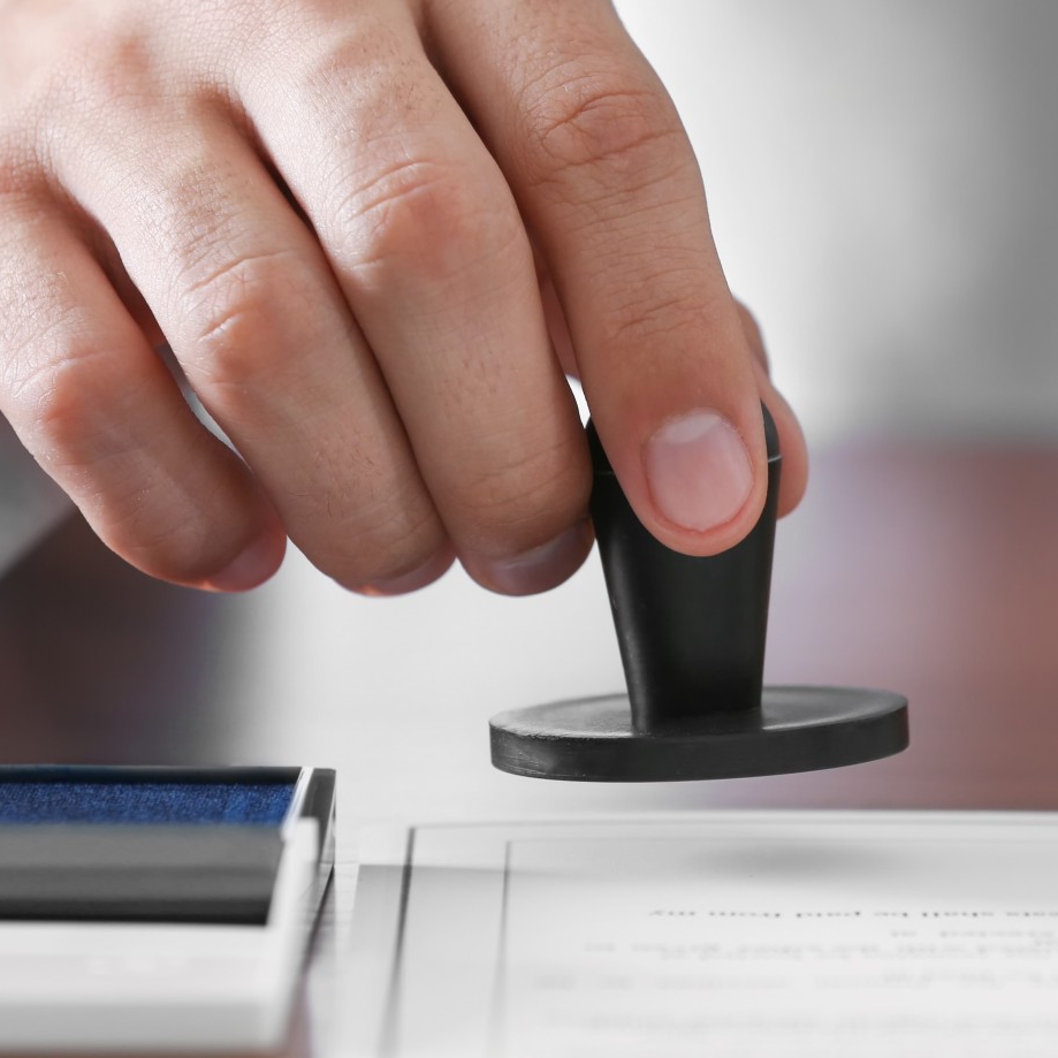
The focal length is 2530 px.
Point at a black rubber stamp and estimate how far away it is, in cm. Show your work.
Pixel: (693, 668)
Opposite edges: (499, 716), (905, 725)
Size in pixels = √((905 - 499)² + (725 - 716)²) = 406 px
Actual size ≈ 4.2 cm
Depth = focal length · actual size / size in pixels = 2530 · 4.2 / 406 = 26.2 cm
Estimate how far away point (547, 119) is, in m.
0.254
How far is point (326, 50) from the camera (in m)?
0.248
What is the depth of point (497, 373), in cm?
25.0
